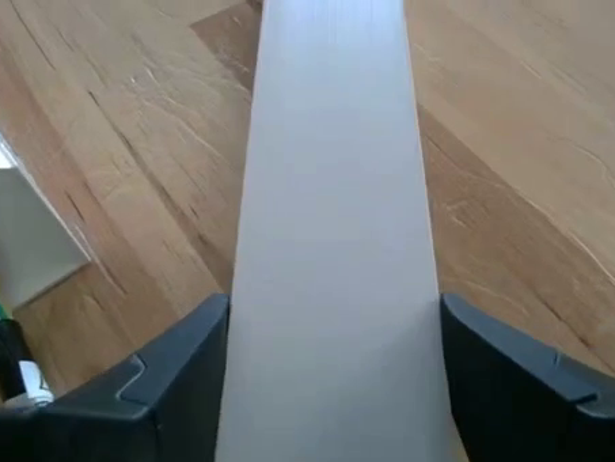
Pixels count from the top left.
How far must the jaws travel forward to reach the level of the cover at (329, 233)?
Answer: 0.7 centimetres.
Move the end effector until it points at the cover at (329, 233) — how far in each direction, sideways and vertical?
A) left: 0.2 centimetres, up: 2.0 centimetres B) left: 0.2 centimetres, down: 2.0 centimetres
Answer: A)
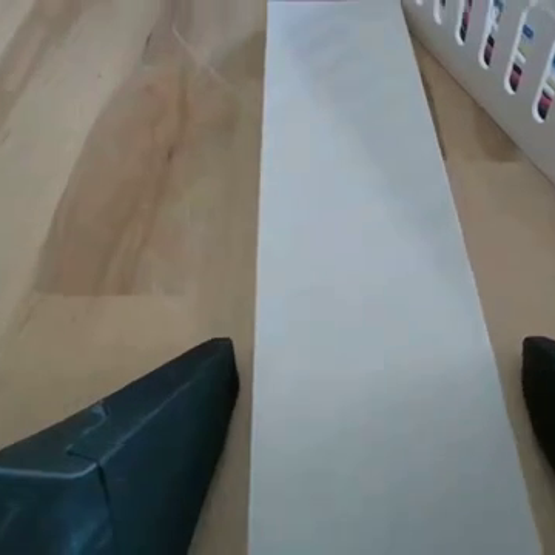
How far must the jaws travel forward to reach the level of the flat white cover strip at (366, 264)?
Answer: 1.1 centimetres.
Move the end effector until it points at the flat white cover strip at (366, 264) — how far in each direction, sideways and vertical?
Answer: Left: 0.3 centimetres, up: 1.9 centimetres.
